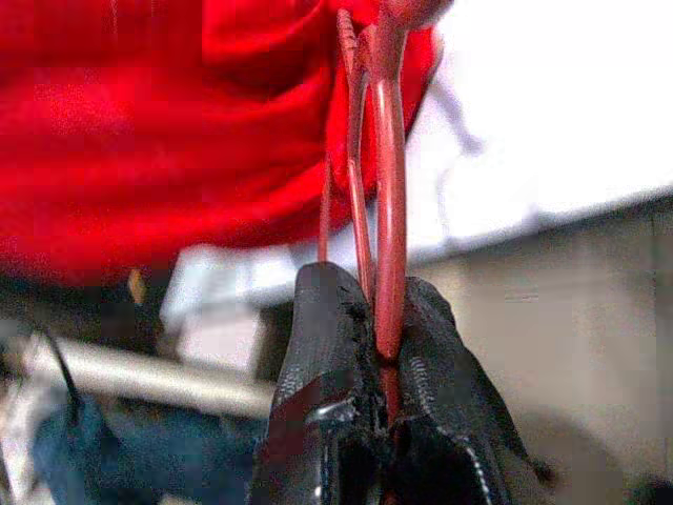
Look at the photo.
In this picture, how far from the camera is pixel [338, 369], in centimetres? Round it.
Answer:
~6 centimetres.
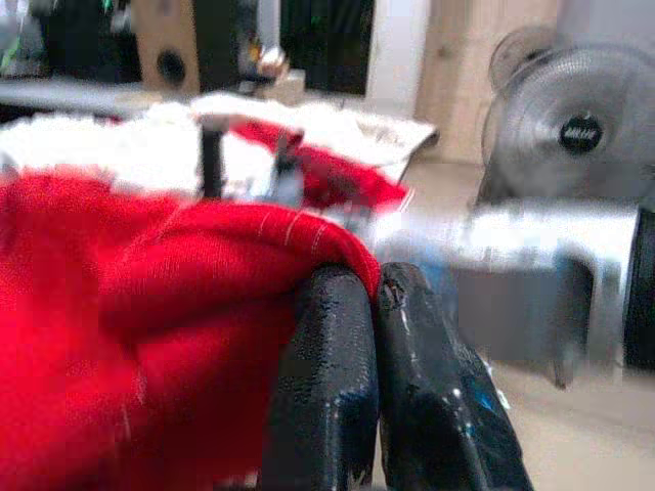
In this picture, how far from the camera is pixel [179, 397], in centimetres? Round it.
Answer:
~10 centimetres.
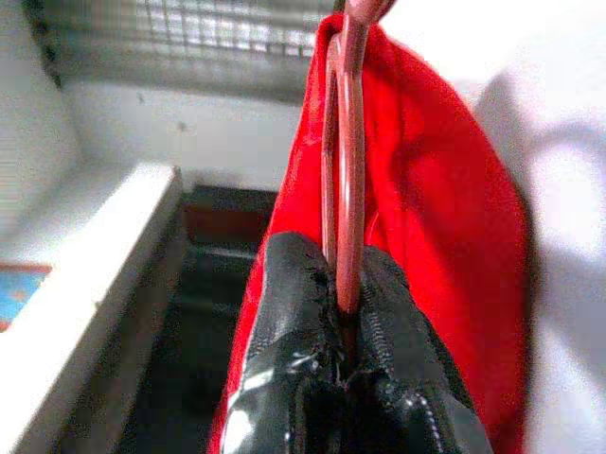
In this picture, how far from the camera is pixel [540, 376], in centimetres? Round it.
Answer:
~15 centimetres.
